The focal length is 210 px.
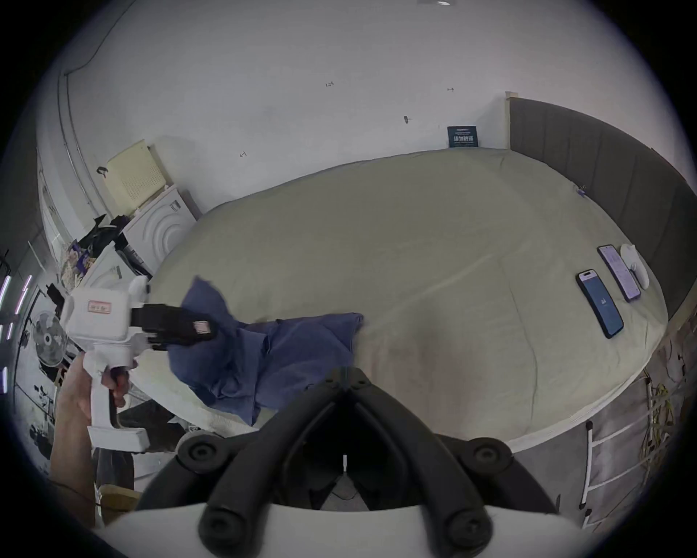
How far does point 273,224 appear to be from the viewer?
0.683m

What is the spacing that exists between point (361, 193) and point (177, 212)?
133.6 cm

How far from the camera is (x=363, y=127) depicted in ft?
2.941

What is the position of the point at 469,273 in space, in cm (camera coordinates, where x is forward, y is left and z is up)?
(33.0, -21.7, 1.0)

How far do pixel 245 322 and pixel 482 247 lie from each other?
20.16 inches

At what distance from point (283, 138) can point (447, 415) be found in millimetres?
1325

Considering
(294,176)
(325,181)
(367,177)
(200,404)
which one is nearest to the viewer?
(200,404)

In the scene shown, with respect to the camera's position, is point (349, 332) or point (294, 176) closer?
point (349, 332)

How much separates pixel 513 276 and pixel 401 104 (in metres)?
1.008

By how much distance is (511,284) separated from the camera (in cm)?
28.8

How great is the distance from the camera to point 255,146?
99.2 cm

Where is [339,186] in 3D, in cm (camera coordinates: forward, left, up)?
(78.2, 3.8, 37.7)

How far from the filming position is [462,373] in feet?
0.757

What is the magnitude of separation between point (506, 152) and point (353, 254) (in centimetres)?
99.0

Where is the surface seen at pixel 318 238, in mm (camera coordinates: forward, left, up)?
(531, 79, 106)

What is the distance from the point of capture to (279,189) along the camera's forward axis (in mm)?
1022

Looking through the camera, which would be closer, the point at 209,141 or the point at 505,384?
the point at 505,384

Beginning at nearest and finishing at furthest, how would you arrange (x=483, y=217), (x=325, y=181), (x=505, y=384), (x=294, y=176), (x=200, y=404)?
(x=505, y=384) → (x=200, y=404) → (x=483, y=217) → (x=325, y=181) → (x=294, y=176)

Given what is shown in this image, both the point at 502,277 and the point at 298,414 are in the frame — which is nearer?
the point at 298,414

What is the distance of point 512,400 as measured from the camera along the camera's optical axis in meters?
0.180

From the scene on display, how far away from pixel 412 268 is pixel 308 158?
39.92 inches

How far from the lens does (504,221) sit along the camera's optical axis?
0.390 metres

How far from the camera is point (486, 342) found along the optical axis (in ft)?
0.805
